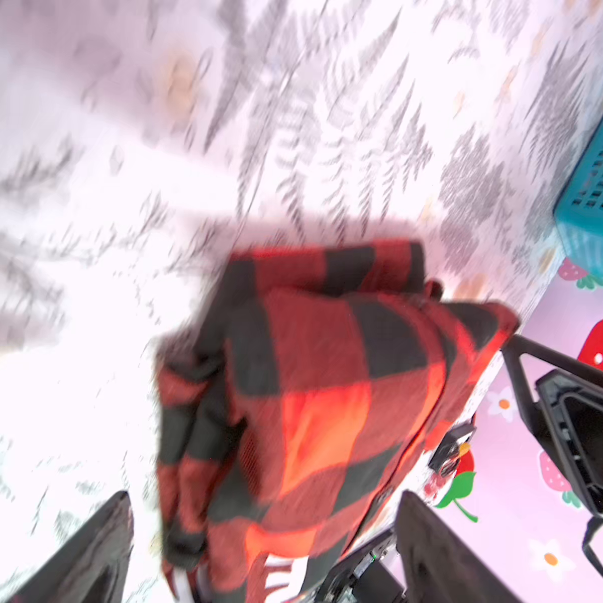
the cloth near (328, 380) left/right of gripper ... Right.
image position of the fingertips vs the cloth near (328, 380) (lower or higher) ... Lower.
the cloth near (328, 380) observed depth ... 13.0 cm.
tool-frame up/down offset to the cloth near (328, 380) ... 0.6 cm up.
